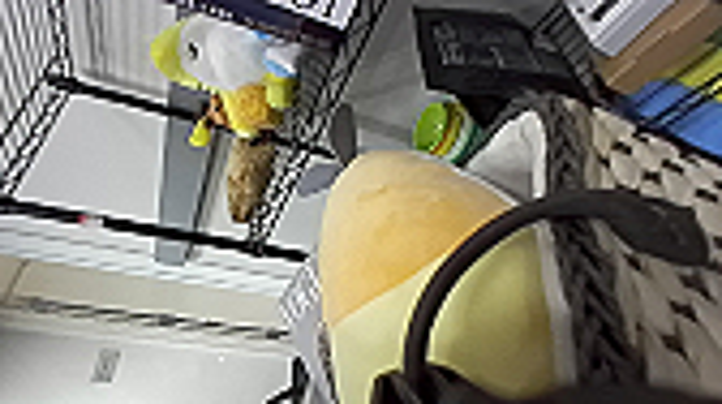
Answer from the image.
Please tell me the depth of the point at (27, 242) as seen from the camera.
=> The depth is 47.3 in.
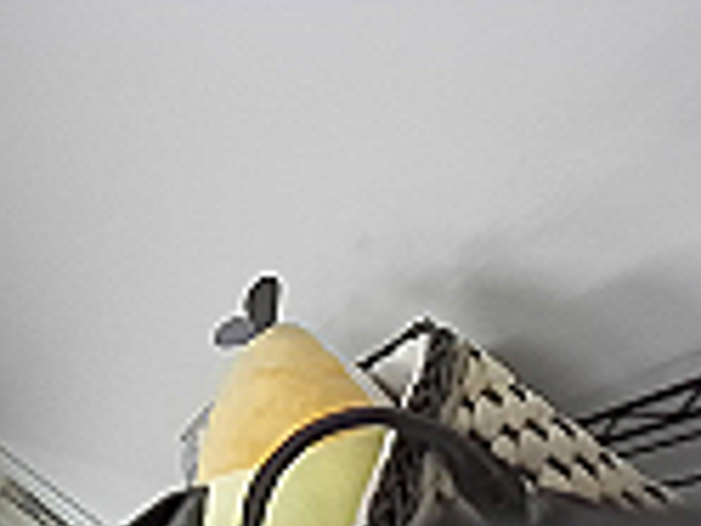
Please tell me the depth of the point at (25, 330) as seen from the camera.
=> The depth is 31.7 in.
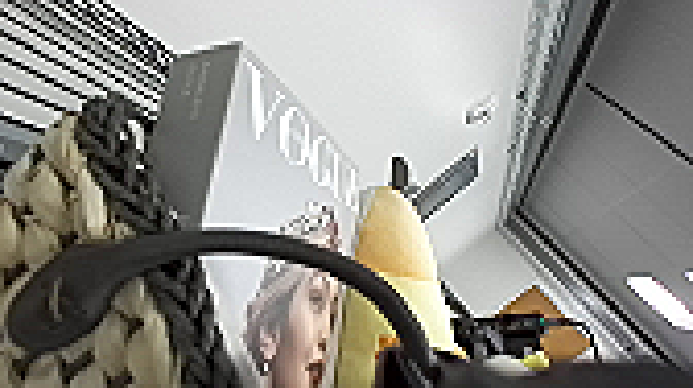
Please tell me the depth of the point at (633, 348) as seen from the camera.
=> The depth is 128.2 in.
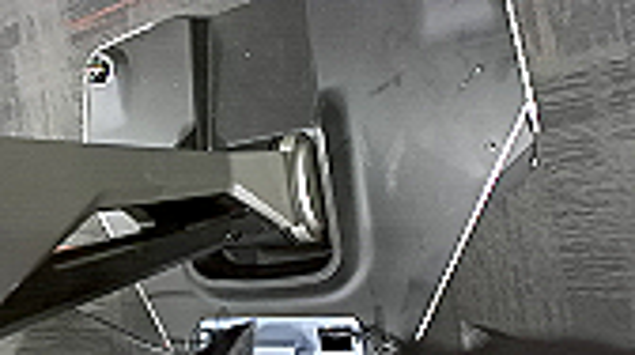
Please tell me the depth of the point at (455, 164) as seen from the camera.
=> The depth is 14.5 in.
